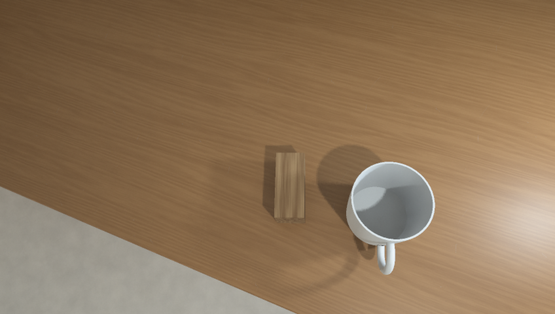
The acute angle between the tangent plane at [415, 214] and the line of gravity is 2 degrees.
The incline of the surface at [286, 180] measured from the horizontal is 0 degrees.
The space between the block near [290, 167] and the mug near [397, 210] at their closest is 2.4 inches.
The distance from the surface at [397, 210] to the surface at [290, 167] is 6.9 inches.
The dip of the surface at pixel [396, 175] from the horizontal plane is 88 degrees.
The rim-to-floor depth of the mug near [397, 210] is 4.0 inches.
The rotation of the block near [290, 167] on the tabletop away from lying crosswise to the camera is 88 degrees.
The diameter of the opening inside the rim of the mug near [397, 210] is 3.7 inches.
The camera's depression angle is 69 degrees.
